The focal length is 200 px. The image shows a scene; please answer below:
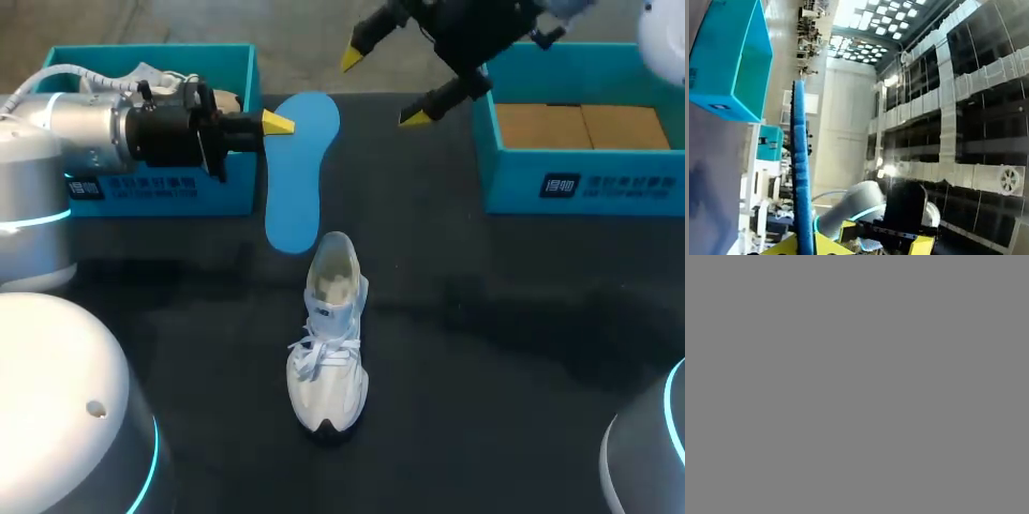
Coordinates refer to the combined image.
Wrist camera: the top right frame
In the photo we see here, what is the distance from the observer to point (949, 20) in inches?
210.93

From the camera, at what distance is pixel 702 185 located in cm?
46.8

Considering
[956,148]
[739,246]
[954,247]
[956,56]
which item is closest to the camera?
[739,246]

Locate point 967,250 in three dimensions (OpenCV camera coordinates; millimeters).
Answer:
(2718, 2601, 3578)

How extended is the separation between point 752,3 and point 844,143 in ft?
23.803

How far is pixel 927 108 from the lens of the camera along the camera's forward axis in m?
5.874

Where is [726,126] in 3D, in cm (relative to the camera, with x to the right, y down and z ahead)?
(-49.9, -1.5, 65.7)

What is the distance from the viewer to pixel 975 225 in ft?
12.187

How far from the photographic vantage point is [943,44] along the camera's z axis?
5609 millimetres

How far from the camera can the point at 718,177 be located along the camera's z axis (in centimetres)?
59.8

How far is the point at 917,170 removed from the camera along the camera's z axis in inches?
224.63

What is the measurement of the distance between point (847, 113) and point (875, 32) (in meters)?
3.512

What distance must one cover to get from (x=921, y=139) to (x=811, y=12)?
589.2 centimetres

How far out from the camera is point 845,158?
752.1cm

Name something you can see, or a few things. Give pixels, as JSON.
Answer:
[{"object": "insole", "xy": [803, 199]}]

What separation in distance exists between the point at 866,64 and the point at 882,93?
57.36 inches

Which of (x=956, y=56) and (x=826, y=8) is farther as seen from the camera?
(x=826, y=8)

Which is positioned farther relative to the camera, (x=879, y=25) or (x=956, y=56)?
(x=879, y=25)
